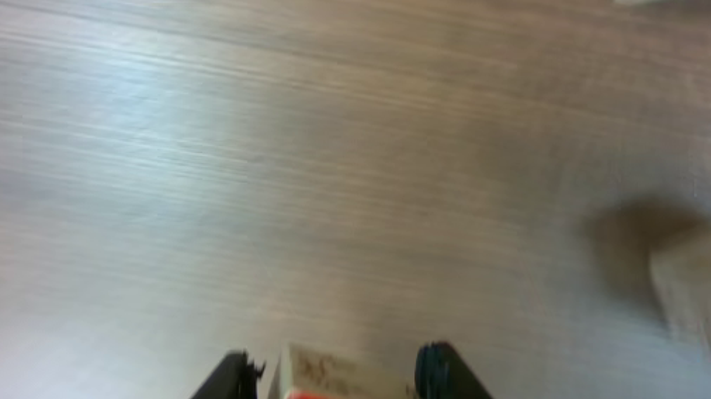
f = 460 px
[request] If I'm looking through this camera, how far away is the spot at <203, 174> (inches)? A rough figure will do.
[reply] 6
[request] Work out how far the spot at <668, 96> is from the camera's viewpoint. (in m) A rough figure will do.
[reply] 0.15
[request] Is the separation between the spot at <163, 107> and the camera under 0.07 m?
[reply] no
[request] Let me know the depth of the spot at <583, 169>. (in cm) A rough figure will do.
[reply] 15
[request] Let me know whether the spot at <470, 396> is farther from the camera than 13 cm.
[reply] no
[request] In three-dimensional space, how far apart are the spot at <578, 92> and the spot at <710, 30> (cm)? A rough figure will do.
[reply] 4
